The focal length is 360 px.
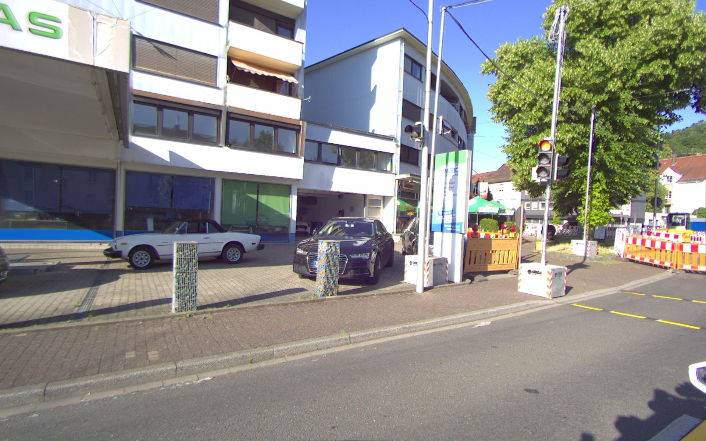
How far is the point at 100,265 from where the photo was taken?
9.41m

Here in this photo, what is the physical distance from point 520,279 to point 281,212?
41.0 feet

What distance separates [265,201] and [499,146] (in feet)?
37.9

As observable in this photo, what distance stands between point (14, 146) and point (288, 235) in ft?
34.5

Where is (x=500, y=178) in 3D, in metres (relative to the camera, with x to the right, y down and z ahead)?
(29.49, -8.83, 73.76)

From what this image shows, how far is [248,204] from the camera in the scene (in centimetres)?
1718

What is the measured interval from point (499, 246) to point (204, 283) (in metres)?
7.86

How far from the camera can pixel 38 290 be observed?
6.33 meters

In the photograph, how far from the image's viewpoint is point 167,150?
14562 mm

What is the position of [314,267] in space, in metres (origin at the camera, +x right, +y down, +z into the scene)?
(-0.76, 0.78, 6.58)

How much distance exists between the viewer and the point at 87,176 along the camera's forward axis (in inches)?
546

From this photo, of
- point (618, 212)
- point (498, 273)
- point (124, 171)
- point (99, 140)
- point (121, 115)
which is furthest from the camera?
point (618, 212)

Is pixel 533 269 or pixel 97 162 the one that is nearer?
pixel 533 269

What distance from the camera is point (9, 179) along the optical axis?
12705 mm

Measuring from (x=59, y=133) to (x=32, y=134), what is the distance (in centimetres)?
72

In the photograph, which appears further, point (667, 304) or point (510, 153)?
point (510, 153)

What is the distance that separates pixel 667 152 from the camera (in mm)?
76775

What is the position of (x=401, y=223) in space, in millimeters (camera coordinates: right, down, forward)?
(2858, 3, 22577)

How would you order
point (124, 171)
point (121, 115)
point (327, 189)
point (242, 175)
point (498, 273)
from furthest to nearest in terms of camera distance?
1. point (327, 189)
2. point (242, 175)
3. point (124, 171)
4. point (498, 273)
5. point (121, 115)

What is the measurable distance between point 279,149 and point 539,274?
42.0 feet

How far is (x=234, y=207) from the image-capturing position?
1683cm

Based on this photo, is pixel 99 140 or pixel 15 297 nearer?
pixel 15 297

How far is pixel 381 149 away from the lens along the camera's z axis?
21.0 metres
